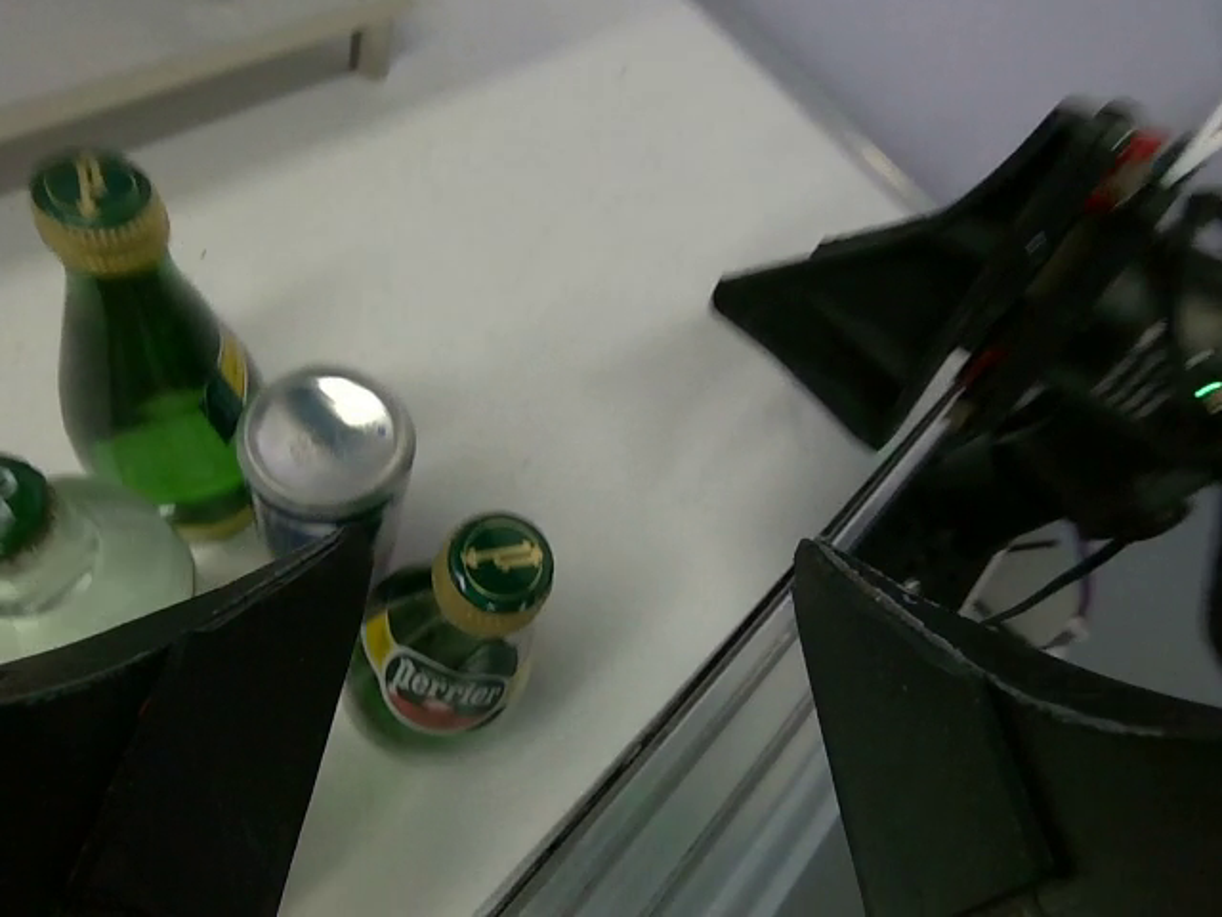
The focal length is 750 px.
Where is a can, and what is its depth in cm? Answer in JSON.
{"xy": [325, 434], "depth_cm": 22.4}
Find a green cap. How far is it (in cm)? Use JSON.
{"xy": [493, 564], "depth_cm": 17.4}
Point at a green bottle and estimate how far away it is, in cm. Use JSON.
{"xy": [159, 381], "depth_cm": 22.4}
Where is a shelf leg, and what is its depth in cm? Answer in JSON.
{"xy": [371, 46], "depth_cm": 45.3}
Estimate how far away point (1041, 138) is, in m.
0.178
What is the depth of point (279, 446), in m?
0.220
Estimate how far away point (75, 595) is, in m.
0.194
